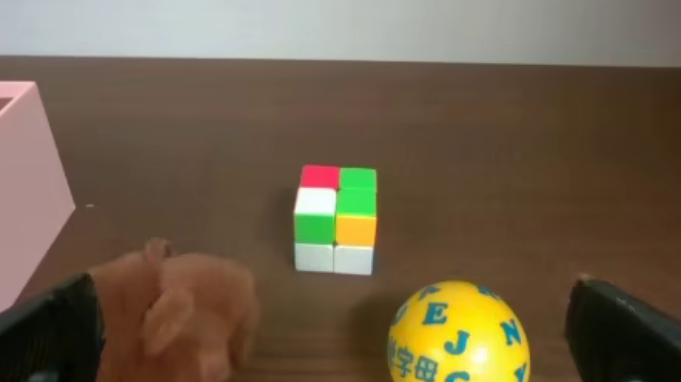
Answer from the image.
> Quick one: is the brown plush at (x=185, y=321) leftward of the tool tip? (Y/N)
Y
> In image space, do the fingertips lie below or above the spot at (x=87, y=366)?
Above
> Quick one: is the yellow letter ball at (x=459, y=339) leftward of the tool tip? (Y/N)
N
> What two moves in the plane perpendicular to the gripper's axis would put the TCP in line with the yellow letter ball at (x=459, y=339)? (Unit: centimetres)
Right: 5.0 centimetres / down: 10.2 centimetres
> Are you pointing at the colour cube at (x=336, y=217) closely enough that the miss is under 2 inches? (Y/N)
N
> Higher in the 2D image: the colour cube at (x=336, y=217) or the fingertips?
The colour cube at (x=336, y=217)
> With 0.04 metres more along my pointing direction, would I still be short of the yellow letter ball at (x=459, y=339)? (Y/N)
Y
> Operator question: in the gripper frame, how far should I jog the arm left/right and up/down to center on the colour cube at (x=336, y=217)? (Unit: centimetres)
Left: 0.3 centimetres / down: 10.4 centimetres
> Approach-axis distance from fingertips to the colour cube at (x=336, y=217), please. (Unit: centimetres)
Approx. 17.2 centimetres
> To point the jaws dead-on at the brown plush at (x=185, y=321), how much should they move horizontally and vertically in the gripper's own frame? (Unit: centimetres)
Left: 6.6 centimetres / down: 9.6 centimetres
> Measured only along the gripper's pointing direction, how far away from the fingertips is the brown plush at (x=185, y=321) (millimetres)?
Approx. 85 millimetres
